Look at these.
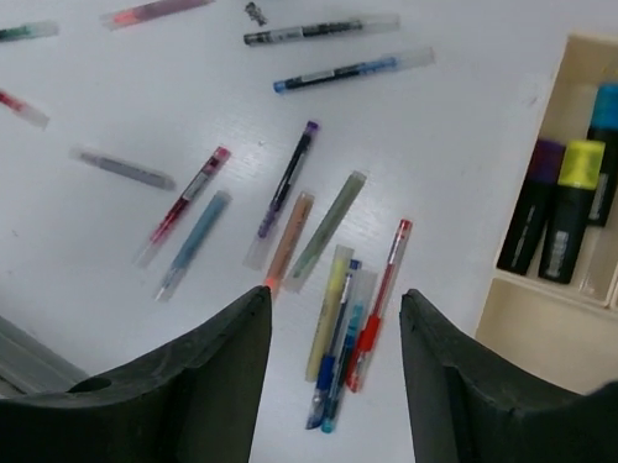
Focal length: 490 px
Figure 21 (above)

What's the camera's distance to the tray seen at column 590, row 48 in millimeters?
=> 308 millimeters
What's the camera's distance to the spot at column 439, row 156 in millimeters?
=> 396 millimeters
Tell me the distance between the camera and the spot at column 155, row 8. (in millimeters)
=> 494 millimeters
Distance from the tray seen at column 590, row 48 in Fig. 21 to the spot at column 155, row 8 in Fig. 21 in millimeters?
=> 399 millimeters
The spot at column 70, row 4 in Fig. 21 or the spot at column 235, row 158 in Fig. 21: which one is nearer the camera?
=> the spot at column 235, row 158 in Fig. 21
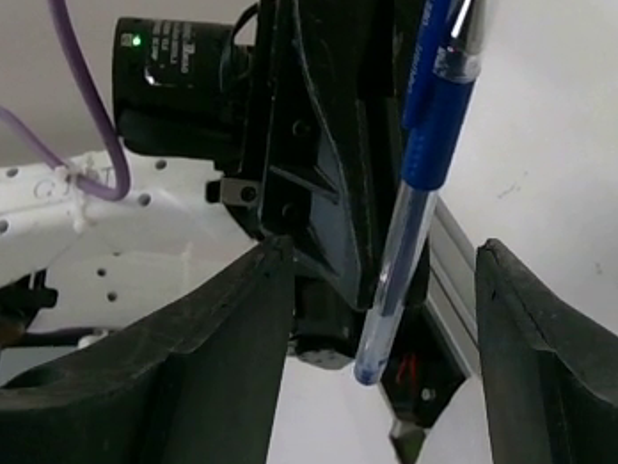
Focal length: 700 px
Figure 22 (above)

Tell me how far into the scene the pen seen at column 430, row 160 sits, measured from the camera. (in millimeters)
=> 140 millimeters
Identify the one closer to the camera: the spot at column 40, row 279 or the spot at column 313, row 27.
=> the spot at column 313, row 27
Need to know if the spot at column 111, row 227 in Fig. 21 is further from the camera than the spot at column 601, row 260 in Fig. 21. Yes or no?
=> yes
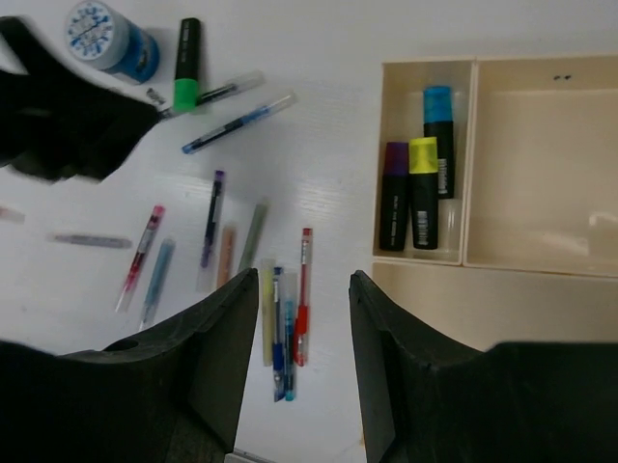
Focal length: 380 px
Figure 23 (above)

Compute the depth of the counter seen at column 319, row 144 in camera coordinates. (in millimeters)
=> 402 millimeters
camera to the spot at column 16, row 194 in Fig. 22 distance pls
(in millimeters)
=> 421 millimeters
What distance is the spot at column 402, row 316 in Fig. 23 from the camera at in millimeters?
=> 97 millimeters
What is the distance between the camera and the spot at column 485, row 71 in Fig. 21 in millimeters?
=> 388 millimeters
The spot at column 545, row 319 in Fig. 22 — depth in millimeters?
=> 96 millimeters
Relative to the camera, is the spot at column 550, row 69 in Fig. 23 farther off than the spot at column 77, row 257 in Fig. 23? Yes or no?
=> no
